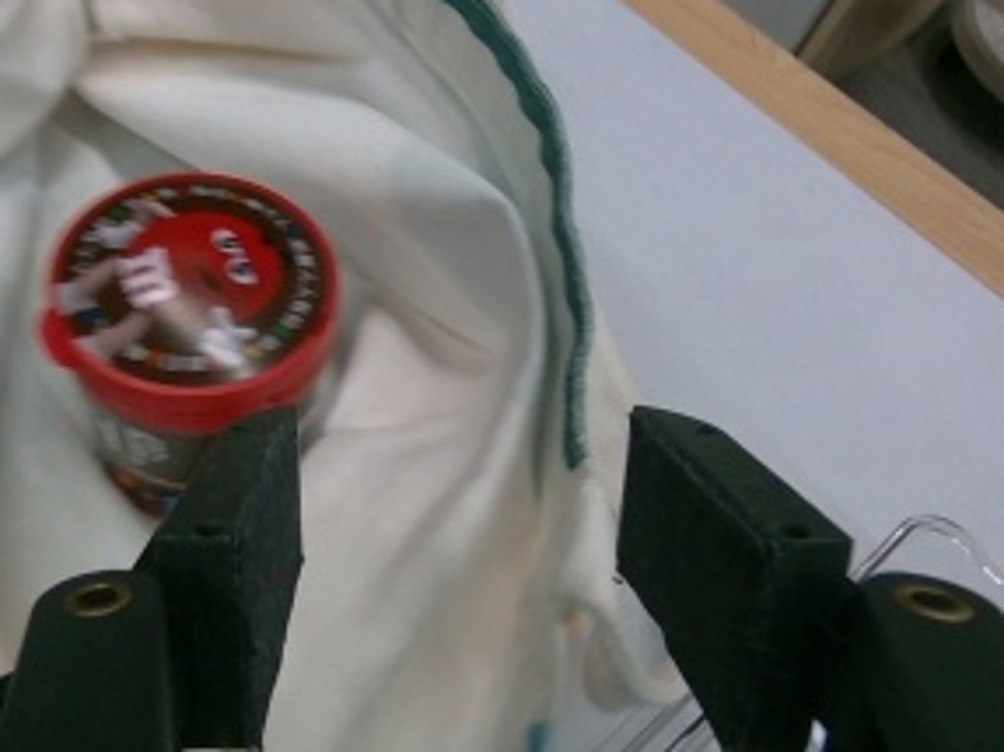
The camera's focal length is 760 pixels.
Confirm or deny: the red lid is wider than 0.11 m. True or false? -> false
